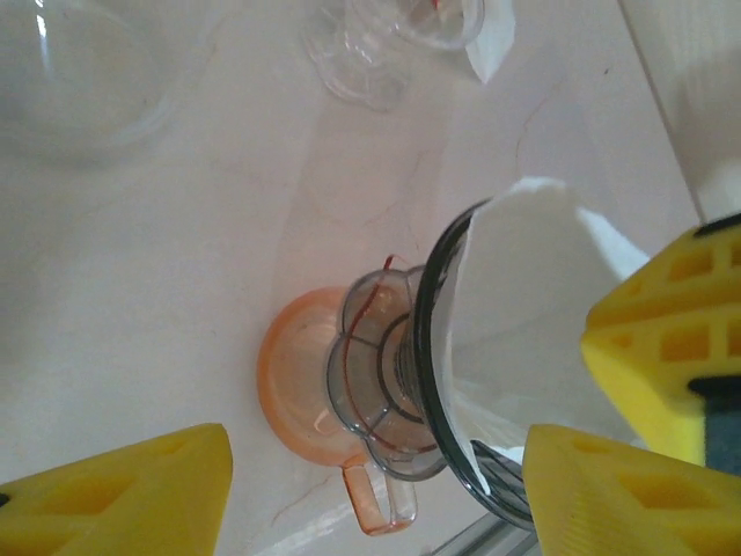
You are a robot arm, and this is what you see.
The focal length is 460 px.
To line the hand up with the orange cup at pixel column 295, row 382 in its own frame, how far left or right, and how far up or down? It's 4.7 cm to the left and 10.0 cm down in the gripper's frame.
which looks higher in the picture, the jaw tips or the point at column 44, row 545 In the picture, the jaw tips appear higher than the point at column 44, row 545.
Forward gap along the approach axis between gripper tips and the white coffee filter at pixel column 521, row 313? About 7.8 cm, forward only.
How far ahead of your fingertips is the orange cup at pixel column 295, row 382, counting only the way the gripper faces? 14.5 cm from the fingertips.
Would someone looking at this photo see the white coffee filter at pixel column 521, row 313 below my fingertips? No.
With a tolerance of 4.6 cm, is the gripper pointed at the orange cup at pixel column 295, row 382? No.
